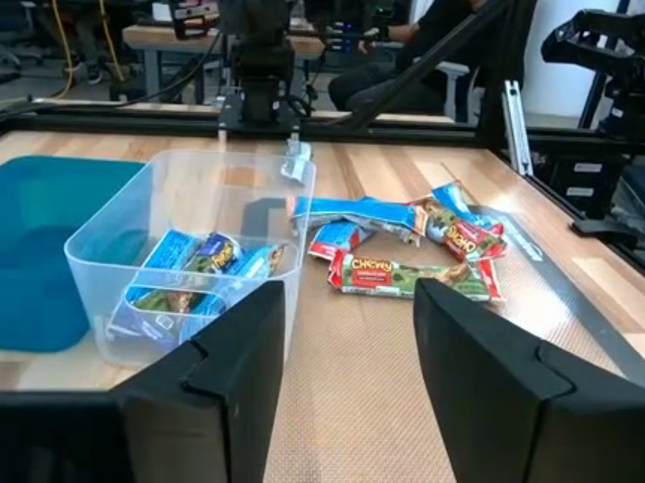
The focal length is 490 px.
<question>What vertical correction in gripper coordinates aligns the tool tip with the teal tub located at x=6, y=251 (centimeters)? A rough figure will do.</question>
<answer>It's 11cm down in the gripper's frame.</answer>
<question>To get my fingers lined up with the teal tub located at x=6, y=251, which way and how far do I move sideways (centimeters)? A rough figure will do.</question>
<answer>27cm to the left, roughly.</answer>
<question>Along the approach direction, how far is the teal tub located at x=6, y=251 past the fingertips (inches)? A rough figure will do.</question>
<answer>I'd say 11in.</answer>
